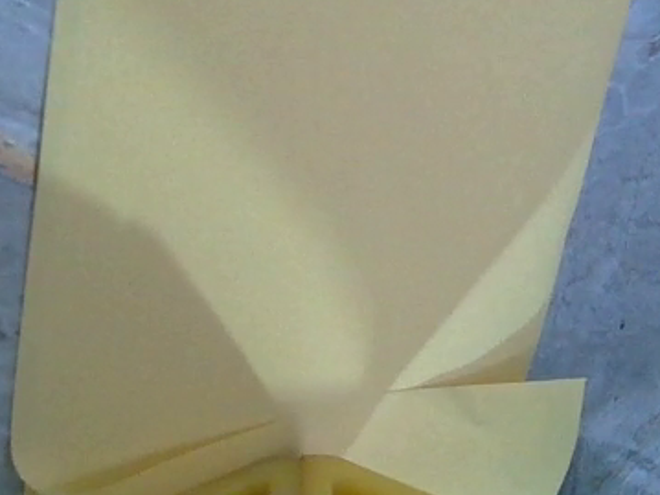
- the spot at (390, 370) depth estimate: 102 mm.
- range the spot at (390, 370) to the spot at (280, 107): 45 mm.
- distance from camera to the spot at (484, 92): 100 mm.
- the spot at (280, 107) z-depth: 73 mm.
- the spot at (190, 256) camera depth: 70 mm.
